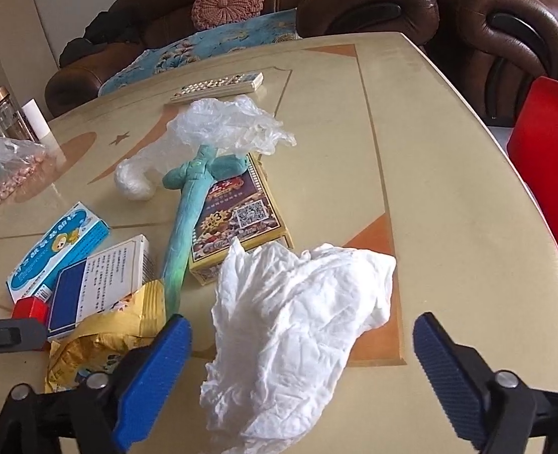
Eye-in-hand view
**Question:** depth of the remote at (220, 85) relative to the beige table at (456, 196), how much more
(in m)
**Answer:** 0.210

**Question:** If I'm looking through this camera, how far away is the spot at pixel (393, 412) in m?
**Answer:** 0.110

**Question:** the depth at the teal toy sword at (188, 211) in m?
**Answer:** 0.184

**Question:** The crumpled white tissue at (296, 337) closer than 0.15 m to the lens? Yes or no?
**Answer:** Yes.

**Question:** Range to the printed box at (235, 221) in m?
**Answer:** 0.181

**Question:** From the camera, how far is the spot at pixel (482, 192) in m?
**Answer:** 0.182

